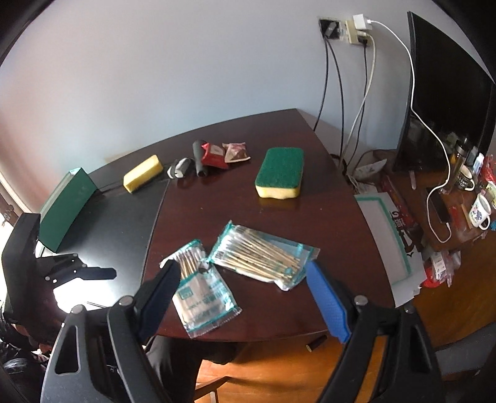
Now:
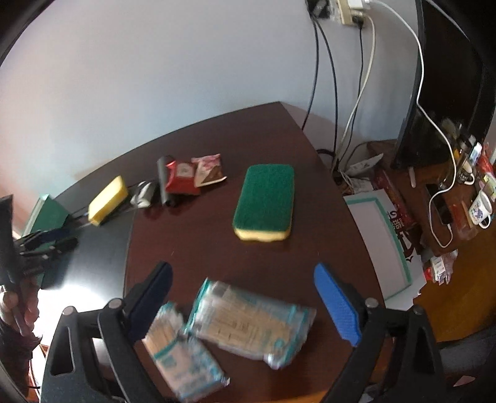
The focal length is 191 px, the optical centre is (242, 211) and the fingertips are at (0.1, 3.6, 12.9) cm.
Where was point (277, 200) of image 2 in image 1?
[290, 169]
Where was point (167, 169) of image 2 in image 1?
[202, 148]
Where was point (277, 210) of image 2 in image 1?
[289, 175]
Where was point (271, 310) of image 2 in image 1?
[282, 245]
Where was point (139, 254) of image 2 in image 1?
[170, 212]
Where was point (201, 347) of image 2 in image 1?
[218, 277]
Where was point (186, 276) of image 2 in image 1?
[211, 224]
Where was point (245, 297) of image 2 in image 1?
[261, 235]
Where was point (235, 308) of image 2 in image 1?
[252, 243]
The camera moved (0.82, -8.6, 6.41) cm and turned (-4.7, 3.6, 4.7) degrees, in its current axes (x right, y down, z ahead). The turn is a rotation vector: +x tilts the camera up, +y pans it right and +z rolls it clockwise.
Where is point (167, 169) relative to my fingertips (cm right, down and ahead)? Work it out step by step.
Match in image 1: (202, 148)
Lens distortion: small
With the camera's turn undone = (202, 148) rotated by (4.7, -3.6, -4.7) degrees = (182, 133)
Disparity in y = 133 − 169 = -36 px
Pixels from centre = 133 − 211 = -78 px
Depth = (focal length × move down − pixels from centre × move ahead) ÷ disparity = (191 × (-8.6) − (-78) × 6.41) ÷ (-36) = (-1642.6 − (-499.98)) ÷ (-36) = -1142.62 ÷ (-36) = 31.7 cm
Right of the camera ≈ -13.4 cm
Down from the camera ≈ -7.5 cm
From the fingertips = (right, down, depth) − fingertips = (-13.4, -7.5, 31.7) − (0.1, 3.6, 12.9) = (-13.5, -11.1, 18.8) cm
Would closing now pinch that exact spot? no
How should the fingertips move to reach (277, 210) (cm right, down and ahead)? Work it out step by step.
Match in image 1: (289, 175)
Lens distortion: small
With the camera's turn undone = (289, 175) rotated by (4.7, -3.6, -4.7) degrees = (273, 156)
Disparity in y = 156 − 210 = -54 px
Pixels from centre = 156 − 211 = -55 px
Depth = (focal length × move down − pixels from centre × move ahead) ÷ disparity = (191 × (-8.6) − (-55) × 6.41) ÷ (-54) = (-1642.6 − (-352.55)) ÷ (-54) = -1290.05 ÷ (-54) = 23.9 cm
Right of the camera = (x − centre x) × depth ÷ focal length = (277 − 242) × 23.9 ÷ 191 = 4.4 cm
Down from the camera = (y − centre y) × depth ÷ focal length = (210 − 211) × 23.9 ÷ 191 = -0.1 cm
From the fingertips = (right, down, depth) − fingertips = (4.4, -0.1, 23.9) − (0.1, 3.6, 12.9) = (4.3, -3.7, 11.0) cm
Would closing now pinch that exact spot? no
